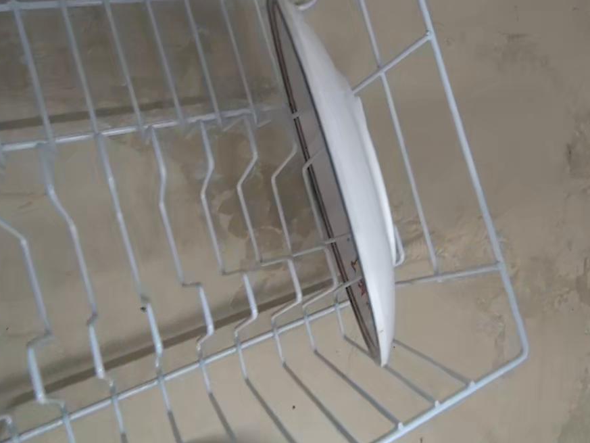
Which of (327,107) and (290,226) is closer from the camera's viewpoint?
(327,107)

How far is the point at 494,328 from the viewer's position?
405 millimetres

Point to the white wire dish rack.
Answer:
[504,299]

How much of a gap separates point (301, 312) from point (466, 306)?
6.34 inches

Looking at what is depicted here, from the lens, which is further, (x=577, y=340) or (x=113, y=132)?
(x=577, y=340)

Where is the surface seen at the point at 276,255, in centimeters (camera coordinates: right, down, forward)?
(-1.3, 2.4, 34.5)

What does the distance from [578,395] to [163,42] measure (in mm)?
484

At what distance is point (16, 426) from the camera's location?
0.28 metres

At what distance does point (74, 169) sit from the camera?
0.31 metres

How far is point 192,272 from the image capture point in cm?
32.3

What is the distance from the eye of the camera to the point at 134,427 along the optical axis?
29.7 centimetres

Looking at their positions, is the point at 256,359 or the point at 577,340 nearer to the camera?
the point at 256,359

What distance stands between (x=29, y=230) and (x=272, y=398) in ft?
0.61

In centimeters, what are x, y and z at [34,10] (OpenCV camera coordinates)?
(-16.8, -12.8, 31.9)

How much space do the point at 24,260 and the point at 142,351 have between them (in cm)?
8.6

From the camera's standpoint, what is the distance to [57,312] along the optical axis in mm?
294

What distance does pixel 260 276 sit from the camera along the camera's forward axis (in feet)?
1.11

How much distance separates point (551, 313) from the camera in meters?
0.43
